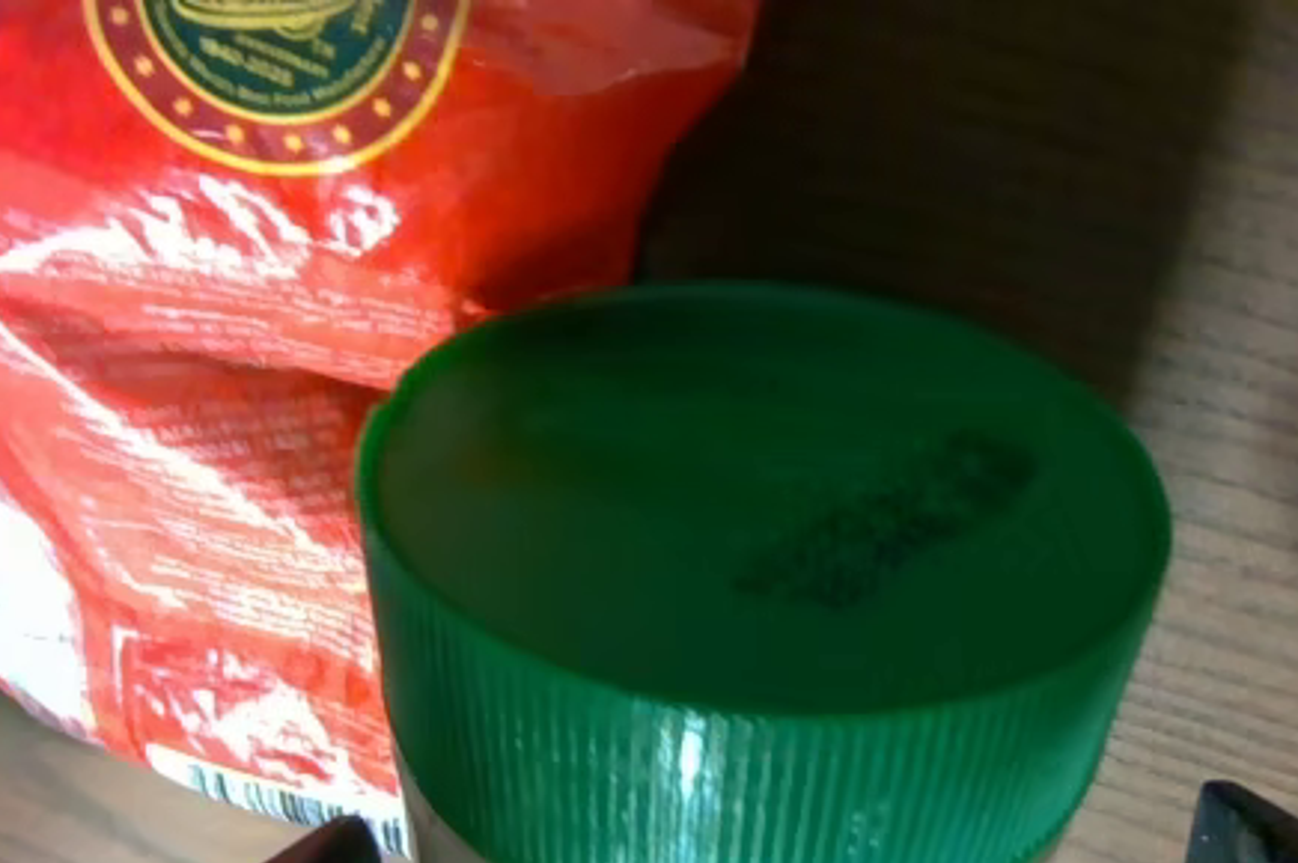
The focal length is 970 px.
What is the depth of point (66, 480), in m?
0.101
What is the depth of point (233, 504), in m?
0.099
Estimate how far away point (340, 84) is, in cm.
7.5
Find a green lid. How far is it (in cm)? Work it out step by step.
Position in the image: (766, 522)
Opposite edges: (376, 617), (1147, 617)
Size in pixels = 1147 − 376 = 771 px
Real size ≈ 5.6 cm
Depth = focal length × real size / size in pixels = 970 × 5.6 / 771 = 7.0 cm
